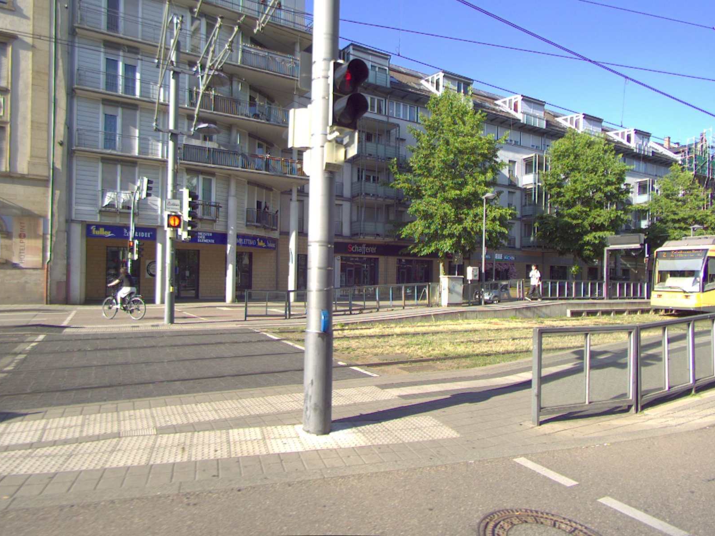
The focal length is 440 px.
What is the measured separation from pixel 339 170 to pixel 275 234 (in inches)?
1005

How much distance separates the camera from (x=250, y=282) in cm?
2874

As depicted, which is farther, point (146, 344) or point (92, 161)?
point (92, 161)

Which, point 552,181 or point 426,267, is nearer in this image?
point 552,181

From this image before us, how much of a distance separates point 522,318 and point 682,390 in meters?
11.6

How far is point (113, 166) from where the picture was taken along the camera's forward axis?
21.1 meters

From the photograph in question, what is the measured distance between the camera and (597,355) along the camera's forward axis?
8093 millimetres

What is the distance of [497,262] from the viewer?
40.7 metres

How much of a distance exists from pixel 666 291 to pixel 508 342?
13590mm

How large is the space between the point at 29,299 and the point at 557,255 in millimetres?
43234

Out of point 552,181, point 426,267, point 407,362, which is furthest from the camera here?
point 426,267

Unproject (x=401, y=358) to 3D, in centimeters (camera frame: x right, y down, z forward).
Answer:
(78, 157, 799)

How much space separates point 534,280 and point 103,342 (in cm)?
1697

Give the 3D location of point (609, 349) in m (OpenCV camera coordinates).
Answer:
(4.73, 1.46, 8.53)

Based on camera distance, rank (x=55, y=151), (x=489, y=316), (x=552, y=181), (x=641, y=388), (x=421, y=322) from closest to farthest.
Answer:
1. (x=641, y=388)
2. (x=421, y=322)
3. (x=489, y=316)
4. (x=55, y=151)
5. (x=552, y=181)

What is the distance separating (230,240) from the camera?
2429cm

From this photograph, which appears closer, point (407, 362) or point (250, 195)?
point (407, 362)

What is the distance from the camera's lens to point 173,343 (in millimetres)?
9064

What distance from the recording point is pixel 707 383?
19.8ft

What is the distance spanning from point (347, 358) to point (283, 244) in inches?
895

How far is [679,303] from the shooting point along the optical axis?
19163mm

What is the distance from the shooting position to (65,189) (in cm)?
1998

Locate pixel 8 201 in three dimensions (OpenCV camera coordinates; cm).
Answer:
(-1551, -283, 1876)
